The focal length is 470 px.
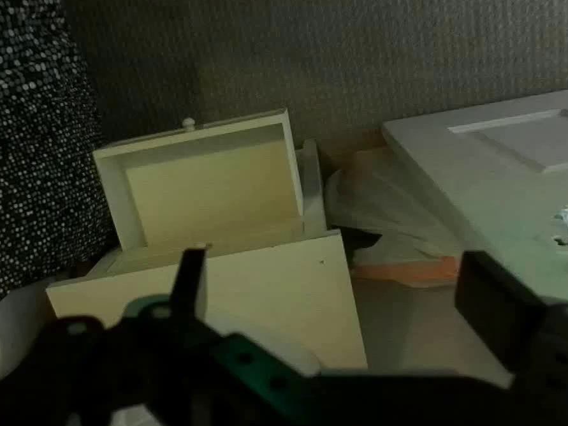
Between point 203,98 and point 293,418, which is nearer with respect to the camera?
point 293,418

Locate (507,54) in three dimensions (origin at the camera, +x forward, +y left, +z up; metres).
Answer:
(1.108, -0.499, 0.356)

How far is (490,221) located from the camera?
547mm

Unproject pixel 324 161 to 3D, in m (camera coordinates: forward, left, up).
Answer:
(1.211, -0.102, 0.131)

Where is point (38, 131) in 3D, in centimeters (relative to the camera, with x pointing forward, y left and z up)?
(61.0, 33.4, 11.1)

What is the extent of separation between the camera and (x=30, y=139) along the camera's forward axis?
602mm

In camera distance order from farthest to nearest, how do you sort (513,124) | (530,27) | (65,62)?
1. (530,27)
2. (513,124)
3. (65,62)

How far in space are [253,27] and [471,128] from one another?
0.532 meters

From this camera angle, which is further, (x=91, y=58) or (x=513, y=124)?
(x=91, y=58)

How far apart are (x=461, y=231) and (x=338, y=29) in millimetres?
685

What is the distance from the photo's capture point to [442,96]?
1145 mm

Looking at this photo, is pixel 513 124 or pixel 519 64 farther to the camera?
pixel 519 64

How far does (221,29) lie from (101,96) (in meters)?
0.353

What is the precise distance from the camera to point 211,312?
62.5 cm

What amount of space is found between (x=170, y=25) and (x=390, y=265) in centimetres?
75.6

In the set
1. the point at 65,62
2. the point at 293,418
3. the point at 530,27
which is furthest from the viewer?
the point at 530,27

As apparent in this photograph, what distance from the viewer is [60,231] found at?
63.7 cm

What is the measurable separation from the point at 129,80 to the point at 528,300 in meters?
1.170

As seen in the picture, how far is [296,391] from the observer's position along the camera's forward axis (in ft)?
0.273

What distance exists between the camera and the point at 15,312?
61.5 cm

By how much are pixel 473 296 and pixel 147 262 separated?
0.573 meters

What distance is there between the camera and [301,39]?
3.625 ft

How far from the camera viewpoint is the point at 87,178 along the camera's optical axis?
2.190 ft
